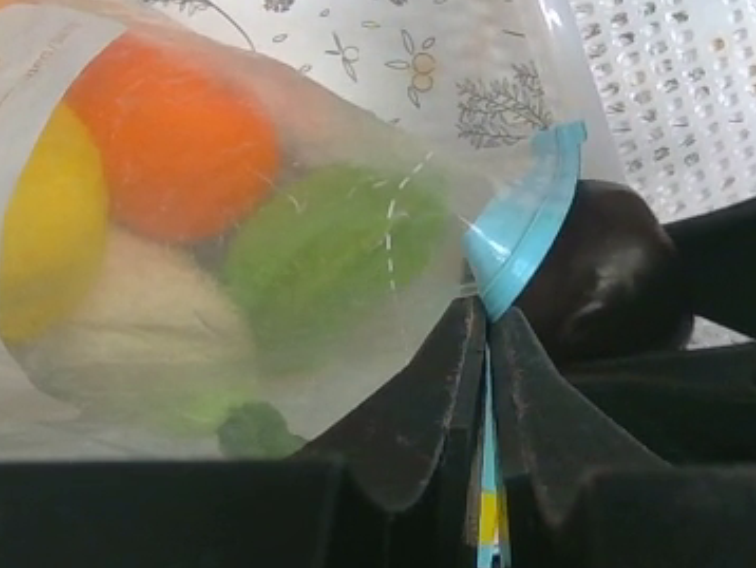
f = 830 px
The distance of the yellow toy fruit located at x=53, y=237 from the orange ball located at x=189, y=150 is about 46 millimetres.
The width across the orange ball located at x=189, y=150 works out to 66 millimetres.
